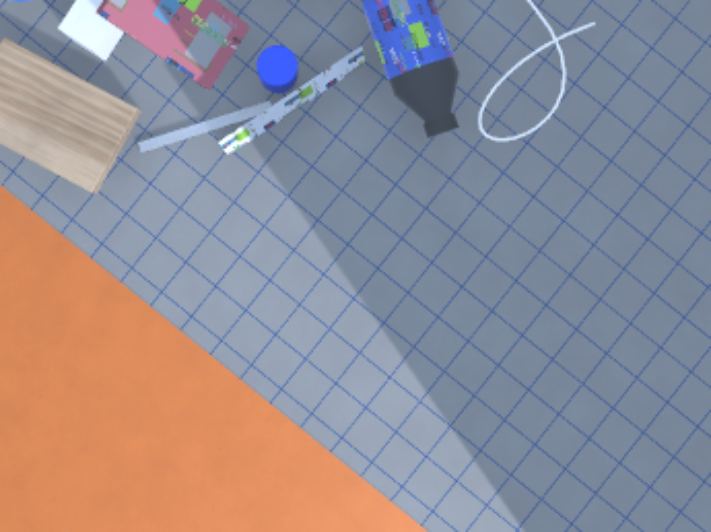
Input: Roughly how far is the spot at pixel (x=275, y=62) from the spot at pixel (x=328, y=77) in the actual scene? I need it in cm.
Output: 5.7
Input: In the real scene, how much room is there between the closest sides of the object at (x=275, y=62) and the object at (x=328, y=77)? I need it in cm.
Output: 0.8
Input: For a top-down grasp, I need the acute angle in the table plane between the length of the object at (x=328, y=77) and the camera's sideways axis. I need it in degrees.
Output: 34
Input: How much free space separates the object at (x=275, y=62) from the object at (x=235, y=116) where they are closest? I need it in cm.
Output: 0.8
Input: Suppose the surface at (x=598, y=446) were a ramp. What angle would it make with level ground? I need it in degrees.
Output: 0
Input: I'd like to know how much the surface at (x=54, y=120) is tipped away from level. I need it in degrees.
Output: 0
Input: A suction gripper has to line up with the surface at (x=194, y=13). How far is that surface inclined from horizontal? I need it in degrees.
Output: 39
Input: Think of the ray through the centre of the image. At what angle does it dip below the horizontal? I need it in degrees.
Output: 86
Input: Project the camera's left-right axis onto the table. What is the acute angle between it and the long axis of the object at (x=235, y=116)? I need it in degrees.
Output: 18
